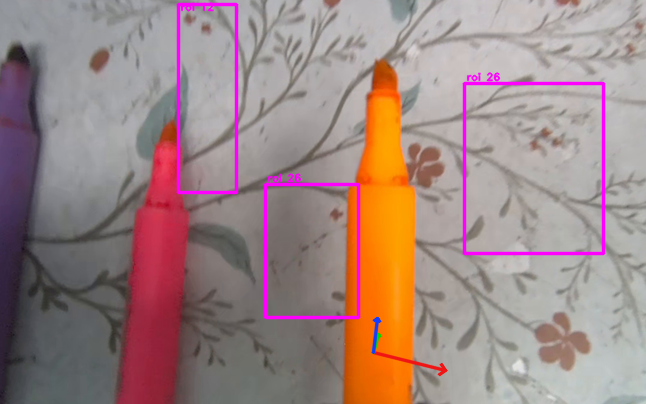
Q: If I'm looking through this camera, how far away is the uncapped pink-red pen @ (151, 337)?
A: 4.9 inches
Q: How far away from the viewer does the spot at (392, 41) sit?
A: 5.7 inches
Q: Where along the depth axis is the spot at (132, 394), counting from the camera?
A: 4.8 inches
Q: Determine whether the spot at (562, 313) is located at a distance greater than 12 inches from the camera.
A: no
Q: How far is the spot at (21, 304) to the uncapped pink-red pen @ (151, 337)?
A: 1.8 inches
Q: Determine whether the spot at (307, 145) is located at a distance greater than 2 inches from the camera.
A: yes
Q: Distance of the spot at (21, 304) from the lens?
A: 5.5 inches
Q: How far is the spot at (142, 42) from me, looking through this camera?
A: 5.8 inches
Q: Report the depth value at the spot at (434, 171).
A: 5.4 inches
